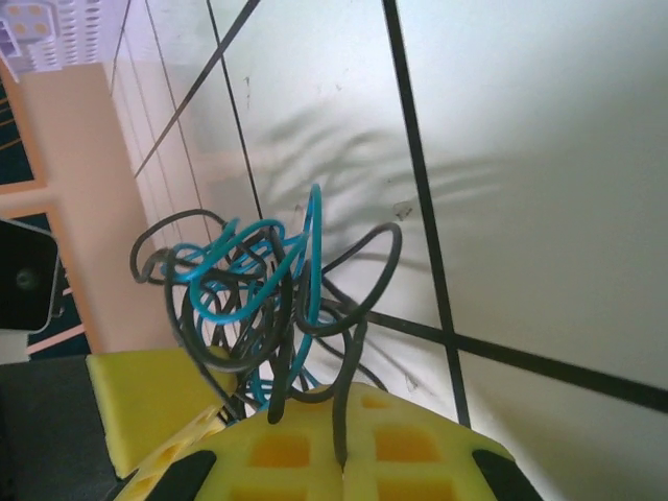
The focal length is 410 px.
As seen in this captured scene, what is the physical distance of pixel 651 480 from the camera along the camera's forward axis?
0.06 metres

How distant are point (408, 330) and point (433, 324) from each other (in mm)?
11

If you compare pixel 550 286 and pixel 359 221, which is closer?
pixel 550 286

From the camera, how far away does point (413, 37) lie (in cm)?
7.9

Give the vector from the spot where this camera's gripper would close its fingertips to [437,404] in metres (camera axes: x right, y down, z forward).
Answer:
(0.024, 0.003, 0.011)

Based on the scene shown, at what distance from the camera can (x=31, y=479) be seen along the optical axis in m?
0.11

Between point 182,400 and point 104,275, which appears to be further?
point 104,275

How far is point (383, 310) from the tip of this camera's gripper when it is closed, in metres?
0.03

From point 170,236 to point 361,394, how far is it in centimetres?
35.5

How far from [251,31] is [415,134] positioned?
0.274ft

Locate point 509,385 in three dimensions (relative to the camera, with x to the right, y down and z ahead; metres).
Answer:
(0.035, 0.026, 0.082)

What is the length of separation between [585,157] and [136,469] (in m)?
0.12

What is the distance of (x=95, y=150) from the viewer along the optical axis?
55.2 centimetres

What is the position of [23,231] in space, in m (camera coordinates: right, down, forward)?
(-0.124, -0.009, 0.163)

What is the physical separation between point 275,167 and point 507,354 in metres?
0.10

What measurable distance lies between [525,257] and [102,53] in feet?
1.36

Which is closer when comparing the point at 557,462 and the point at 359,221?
the point at 557,462

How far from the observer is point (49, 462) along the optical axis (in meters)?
0.11

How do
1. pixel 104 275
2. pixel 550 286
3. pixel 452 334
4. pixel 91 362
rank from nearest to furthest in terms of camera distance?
pixel 550 286 < pixel 452 334 < pixel 91 362 < pixel 104 275

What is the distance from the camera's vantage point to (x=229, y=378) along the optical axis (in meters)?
0.13

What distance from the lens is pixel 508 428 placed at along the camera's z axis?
8.5 centimetres

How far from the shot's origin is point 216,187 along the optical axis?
0.718ft

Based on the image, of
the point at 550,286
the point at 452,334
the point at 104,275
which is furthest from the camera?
the point at 104,275

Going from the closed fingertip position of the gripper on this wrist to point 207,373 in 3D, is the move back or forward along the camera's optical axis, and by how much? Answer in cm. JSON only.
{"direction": "forward", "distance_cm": 2.7}

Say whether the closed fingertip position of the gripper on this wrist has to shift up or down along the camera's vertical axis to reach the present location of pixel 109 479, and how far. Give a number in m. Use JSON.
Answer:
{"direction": "down", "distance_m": 0.024}

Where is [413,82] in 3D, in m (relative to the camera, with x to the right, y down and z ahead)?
(0.016, -0.034, 0.082)

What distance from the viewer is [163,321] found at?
60.8 cm
